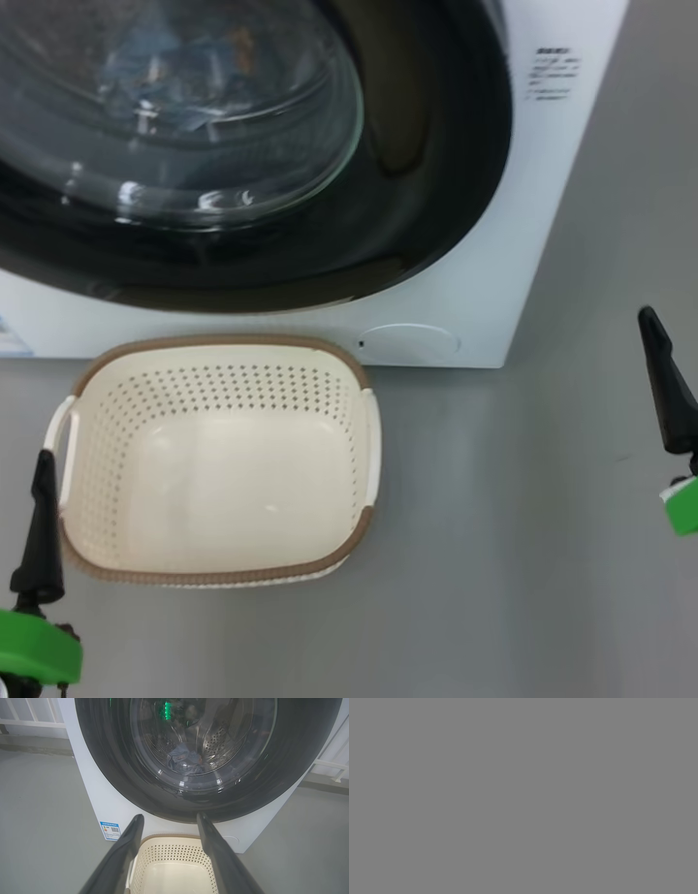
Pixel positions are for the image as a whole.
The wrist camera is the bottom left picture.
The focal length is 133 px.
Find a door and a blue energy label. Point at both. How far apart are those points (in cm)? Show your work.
Door: at (109, 765), depth ≈ 29.2 cm
Blue energy label: at (110, 830), depth ≈ 47.0 cm
Offset across the image ≈ 21.2 cm
Depth offset = 47.0 − 29.2 = 17.8 cm
Total distance = √(offset across the image² + depth offset²) = √(21.2² + 17.8²) = 27.7 cm
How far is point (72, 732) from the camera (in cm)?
28.2
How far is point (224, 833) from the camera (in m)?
0.46
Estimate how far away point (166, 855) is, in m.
0.47
